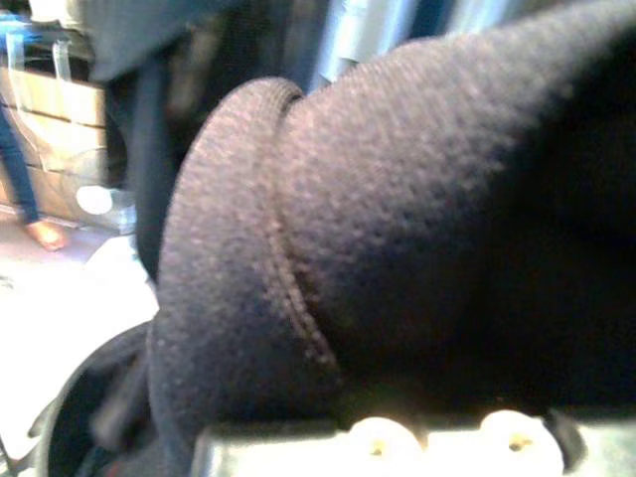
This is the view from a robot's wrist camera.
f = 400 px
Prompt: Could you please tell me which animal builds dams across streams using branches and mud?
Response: Beavers build dams across streams using branches and mud.

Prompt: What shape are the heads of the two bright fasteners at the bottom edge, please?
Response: They look round.

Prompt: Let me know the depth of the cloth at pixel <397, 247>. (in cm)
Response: 6.4

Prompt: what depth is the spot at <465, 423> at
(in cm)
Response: 6.6

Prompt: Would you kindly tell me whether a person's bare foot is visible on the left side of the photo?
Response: Yes, a bare foot is visible.

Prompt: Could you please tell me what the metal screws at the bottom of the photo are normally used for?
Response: Fastening parts together

